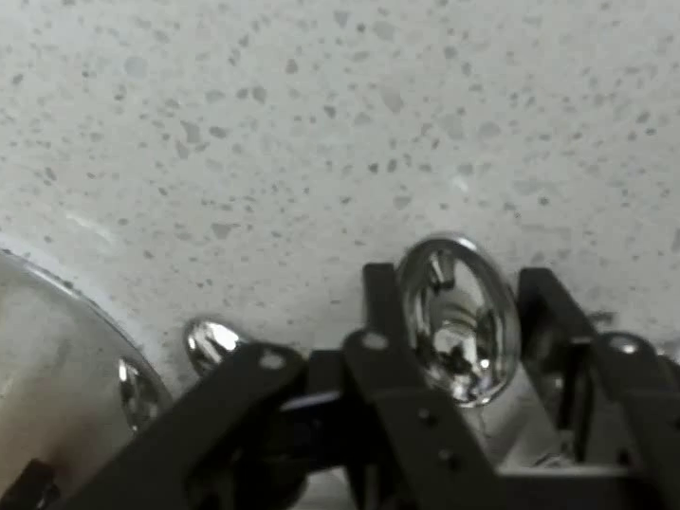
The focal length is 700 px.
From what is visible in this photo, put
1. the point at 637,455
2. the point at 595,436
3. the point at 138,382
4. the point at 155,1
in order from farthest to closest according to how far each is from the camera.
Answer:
the point at 138,382
the point at 155,1
the point at 595,436
the point at 637,455

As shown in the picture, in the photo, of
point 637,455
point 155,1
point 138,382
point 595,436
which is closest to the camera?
point 637,455

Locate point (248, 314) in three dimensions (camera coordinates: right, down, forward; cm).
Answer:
(-2.5, 1.6, 19.2)

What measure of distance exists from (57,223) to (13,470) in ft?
0.211

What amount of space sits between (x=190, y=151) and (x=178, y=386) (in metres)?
0.080

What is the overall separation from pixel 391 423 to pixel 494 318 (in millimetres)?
77

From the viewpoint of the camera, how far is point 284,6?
0.471 ft

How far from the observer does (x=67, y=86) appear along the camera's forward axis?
6.27 inches

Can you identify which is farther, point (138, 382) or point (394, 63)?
point (138, 382)

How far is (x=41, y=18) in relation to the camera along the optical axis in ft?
0.493

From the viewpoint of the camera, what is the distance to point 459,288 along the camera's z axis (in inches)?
6.67

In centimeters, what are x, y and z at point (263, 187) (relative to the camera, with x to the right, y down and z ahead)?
(-1.9, -1.7, 16.9)

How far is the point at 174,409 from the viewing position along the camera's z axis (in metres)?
0.107

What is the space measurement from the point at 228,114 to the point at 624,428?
0.105 m

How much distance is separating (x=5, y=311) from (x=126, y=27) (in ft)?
0.250

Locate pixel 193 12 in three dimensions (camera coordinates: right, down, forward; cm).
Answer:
(-3.1, -5.2, 14.6)

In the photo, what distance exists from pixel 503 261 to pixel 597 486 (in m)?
0.085

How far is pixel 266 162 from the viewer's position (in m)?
0.165

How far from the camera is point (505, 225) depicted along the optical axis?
168mm

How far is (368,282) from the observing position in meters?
0.156

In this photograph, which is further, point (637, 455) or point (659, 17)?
point (659, 17)

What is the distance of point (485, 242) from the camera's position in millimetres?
171

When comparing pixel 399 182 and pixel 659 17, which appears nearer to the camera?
pixel 659 17
